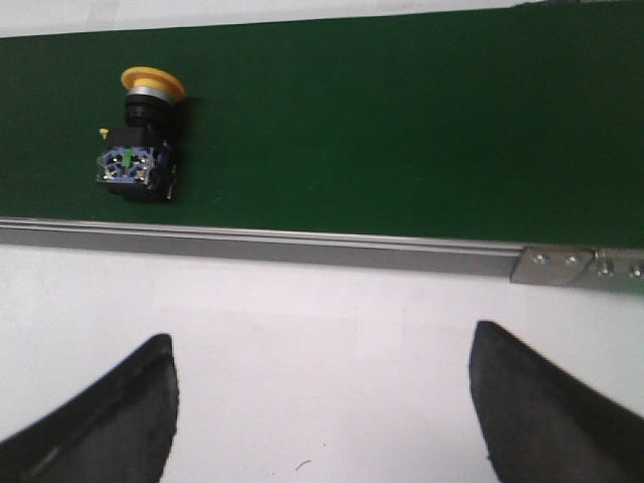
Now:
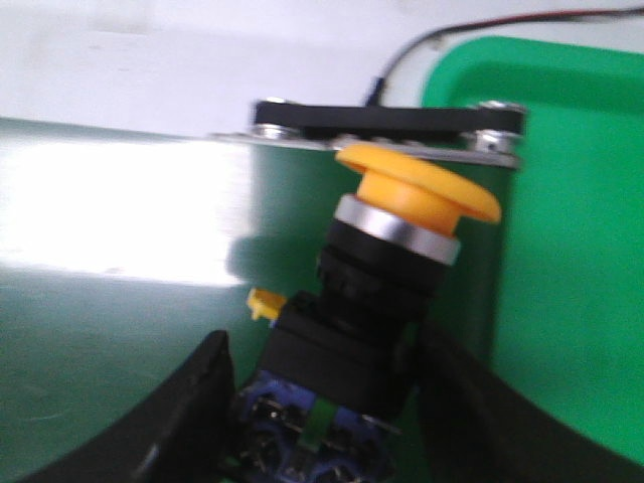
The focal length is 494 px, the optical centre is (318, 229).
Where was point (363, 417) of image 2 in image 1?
moved
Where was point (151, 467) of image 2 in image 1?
on the gripper
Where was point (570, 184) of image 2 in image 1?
out of view
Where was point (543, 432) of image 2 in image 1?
on the gripper
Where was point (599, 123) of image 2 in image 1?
out of view
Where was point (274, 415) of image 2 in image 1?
on the gripper
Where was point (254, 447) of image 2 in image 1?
on the gripper
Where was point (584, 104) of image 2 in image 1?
out of view
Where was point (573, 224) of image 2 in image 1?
out of view
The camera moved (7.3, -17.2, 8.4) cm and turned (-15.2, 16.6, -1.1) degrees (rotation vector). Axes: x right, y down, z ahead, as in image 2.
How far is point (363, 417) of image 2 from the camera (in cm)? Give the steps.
Match in image 1: it moved, so can't triangulate
Estimated depth ≈ 10.1 cm
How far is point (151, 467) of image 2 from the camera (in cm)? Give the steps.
Match in image 1: it moves with the camera, so can't triangulate
Estimated depth ≈ 6.5 cm
